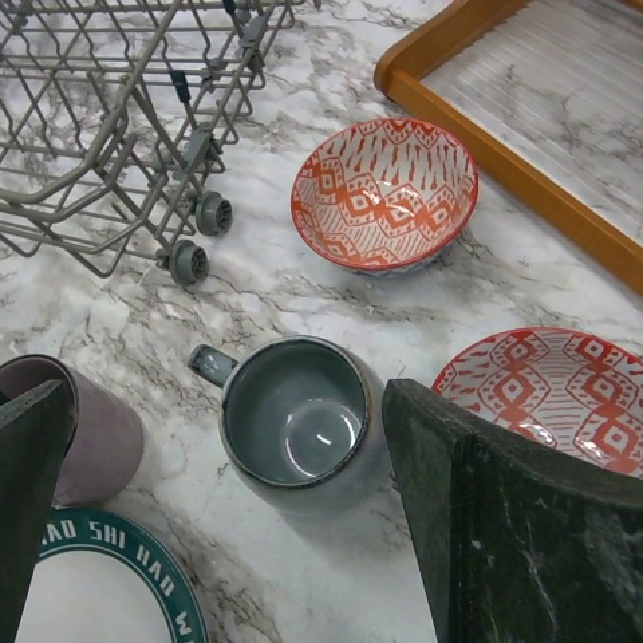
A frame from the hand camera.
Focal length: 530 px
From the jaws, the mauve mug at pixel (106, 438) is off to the left as seen in the photo.
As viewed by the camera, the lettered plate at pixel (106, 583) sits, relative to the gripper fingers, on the left.
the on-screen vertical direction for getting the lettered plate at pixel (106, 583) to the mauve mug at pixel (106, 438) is up
